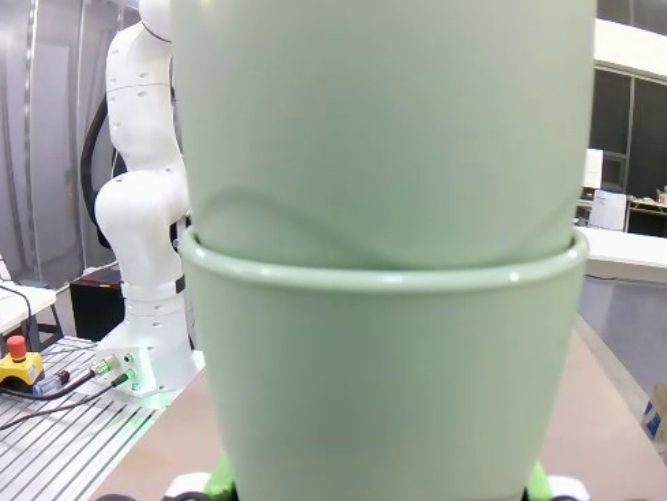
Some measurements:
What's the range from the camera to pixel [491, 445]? About 7.2 centimeters
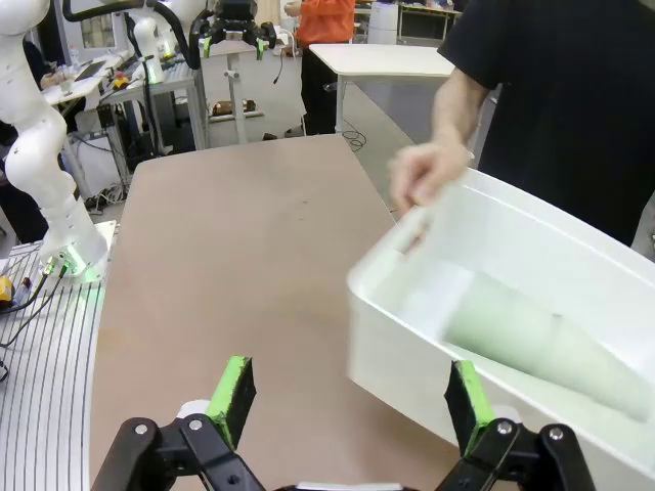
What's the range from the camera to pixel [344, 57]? About 173.5 centimeters
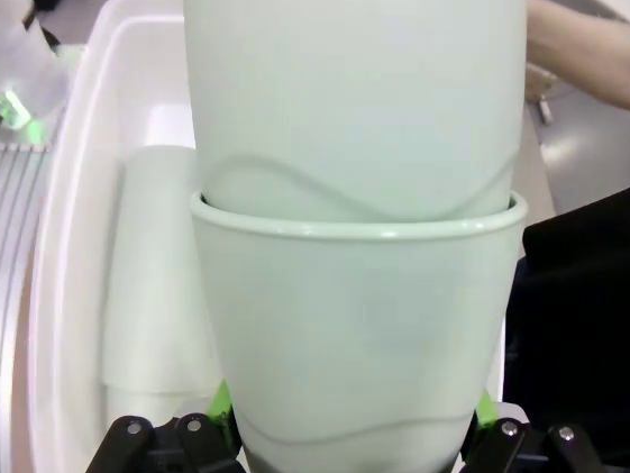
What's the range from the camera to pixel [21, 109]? About 56.1 centimeters
